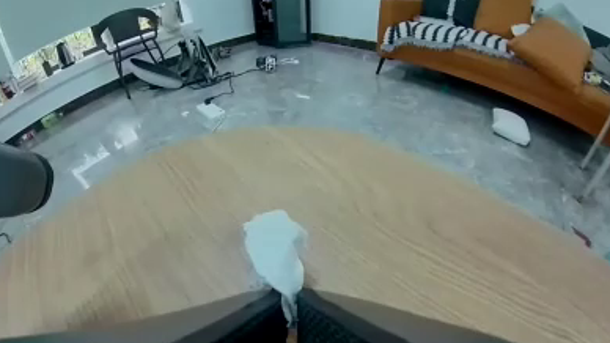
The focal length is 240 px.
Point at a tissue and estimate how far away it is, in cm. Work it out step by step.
Position in the image: (275, 247)
Opposite edges: (253, 269), (304, 269)
Size in the image = 304 − 253 = 51 px
Actual size ≈ 2.4 cm
Depth = focal length × actual size ÷ size in the image = 240 × 2.4 ÷ 51 = 11.3 cm
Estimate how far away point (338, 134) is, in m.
0.218
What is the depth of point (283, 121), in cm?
112.9
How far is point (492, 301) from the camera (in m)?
0.096
